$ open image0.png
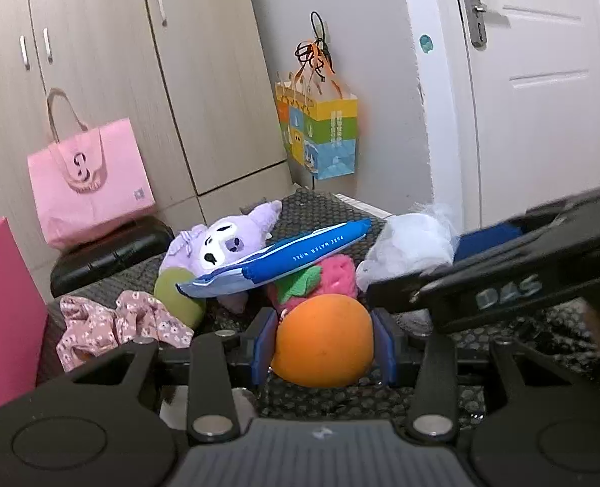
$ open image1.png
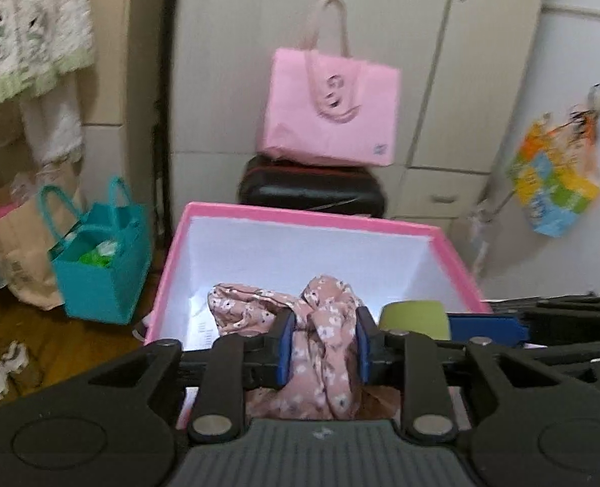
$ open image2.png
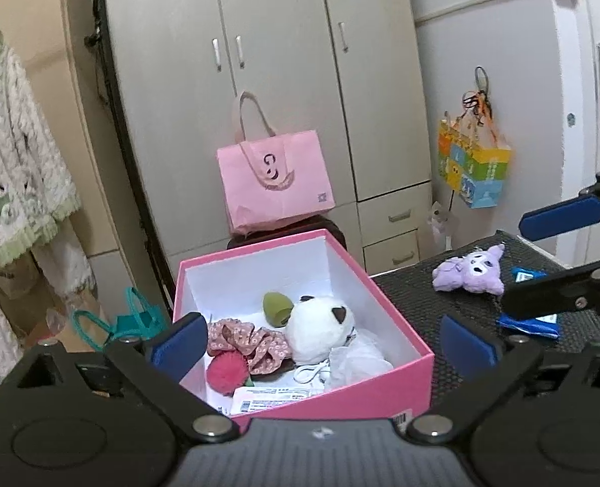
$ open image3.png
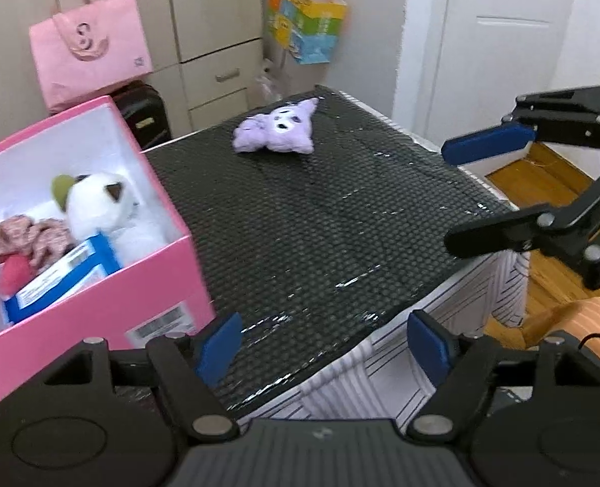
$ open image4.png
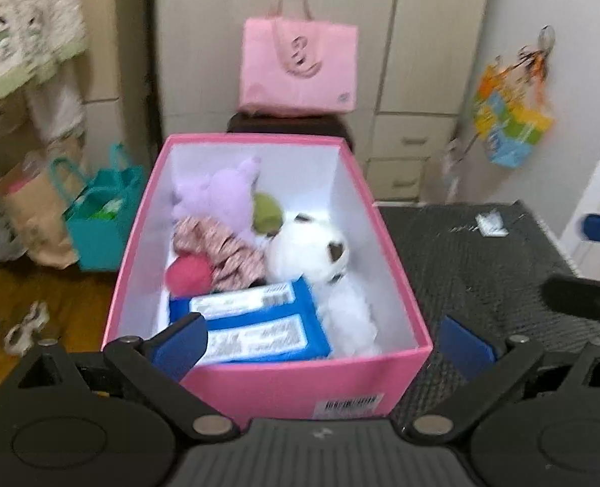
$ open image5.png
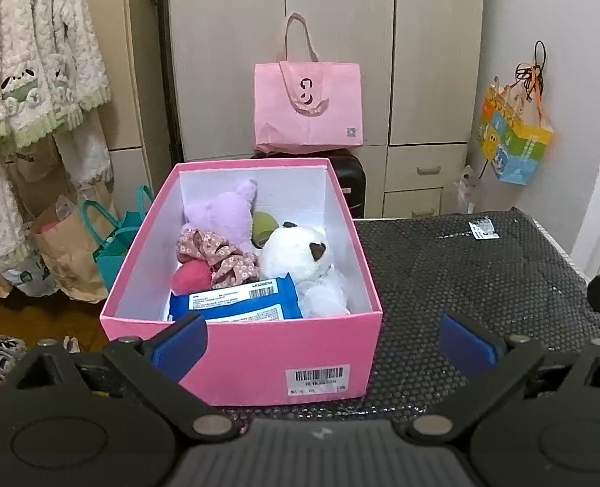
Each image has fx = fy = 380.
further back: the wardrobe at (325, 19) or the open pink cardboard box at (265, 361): wardrobe
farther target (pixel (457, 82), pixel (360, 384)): pixel (457, 82)
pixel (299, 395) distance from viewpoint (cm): 29
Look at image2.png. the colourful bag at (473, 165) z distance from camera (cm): 98
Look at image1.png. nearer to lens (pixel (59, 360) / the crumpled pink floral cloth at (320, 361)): crumpled pink floral cloth at (320, 361)
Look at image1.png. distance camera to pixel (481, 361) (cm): 8
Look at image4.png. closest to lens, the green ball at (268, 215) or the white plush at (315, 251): white plush
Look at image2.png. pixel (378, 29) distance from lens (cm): 114
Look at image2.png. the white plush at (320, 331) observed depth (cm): 40
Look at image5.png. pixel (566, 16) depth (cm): 66
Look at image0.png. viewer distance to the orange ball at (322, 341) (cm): 13
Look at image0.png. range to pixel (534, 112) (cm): 80
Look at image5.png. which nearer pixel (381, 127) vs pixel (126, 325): pixel (126, 325)
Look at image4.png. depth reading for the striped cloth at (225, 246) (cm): 34
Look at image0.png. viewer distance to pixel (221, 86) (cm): 108
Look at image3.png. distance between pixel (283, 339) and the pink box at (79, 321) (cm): 16
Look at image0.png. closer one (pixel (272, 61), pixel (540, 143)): pixel (540, 143)
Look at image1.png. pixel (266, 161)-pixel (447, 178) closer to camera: pixel (266, 161)
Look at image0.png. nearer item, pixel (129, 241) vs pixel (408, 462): pixel (408, 462)
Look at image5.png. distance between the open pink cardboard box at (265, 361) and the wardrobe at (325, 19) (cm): 106
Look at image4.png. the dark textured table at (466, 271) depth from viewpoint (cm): 43
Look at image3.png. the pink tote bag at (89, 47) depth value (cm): 78
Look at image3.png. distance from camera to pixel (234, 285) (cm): 33
